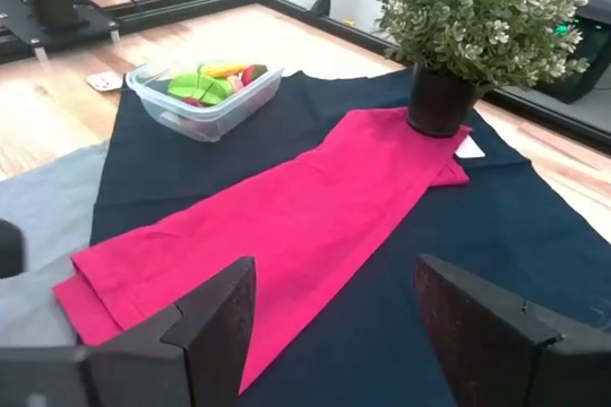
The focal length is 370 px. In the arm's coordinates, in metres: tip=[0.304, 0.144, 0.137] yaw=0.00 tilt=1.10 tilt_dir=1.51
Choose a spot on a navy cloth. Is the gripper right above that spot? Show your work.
Navy cloth: pixel (497, 225)
Spot straight below the gripper: below the image
Offset right in the image ≈ 0.193 m
Offset up in the image ≈ 0.161 m
Image right, in the arm's axes = (cos(yaw), sin(yaw)) = (cos(0.00), sin(0.00)) = (1.000, 0.000)
Image up, in the arm's axes = (-sin(yaw), cos(yaw)) = (0.000, 1.000)
Move = offset right × image right + offset up × image up = 0.193 × (1.000, 0.000) + 0.161 × (0.000, 1.000) = (0.193, 0.161) m
Goal = tip + move = (0.304, 0.144) + (0.193, 0.161) = (0.497, 0.305) m
Length of the move = √(0.193² + 0.161²) = 0.251 m
Lined up (within 0.02 m)? 0.251 ≥ 0.02, so no
